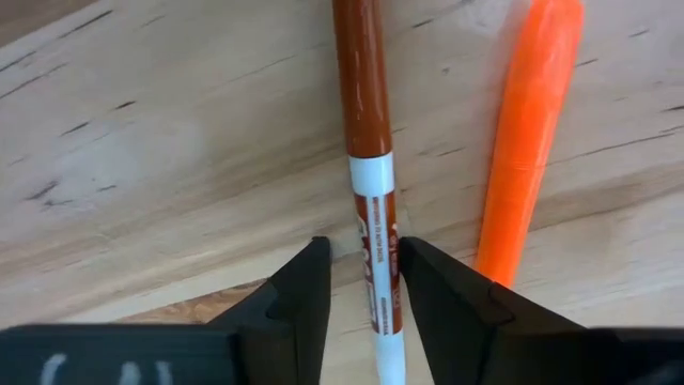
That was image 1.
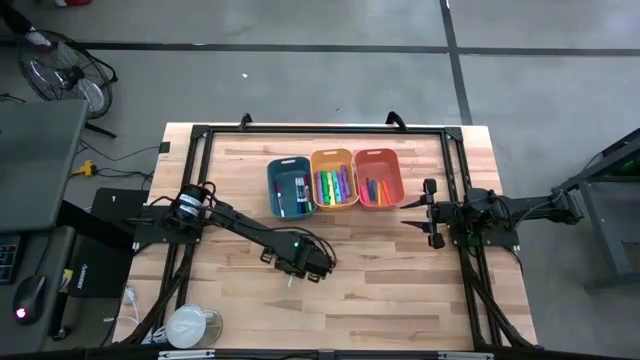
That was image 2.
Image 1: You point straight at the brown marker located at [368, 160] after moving 5 millimeters to the left and 35 millimeters up.
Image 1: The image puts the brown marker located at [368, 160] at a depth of 81 millimeters.
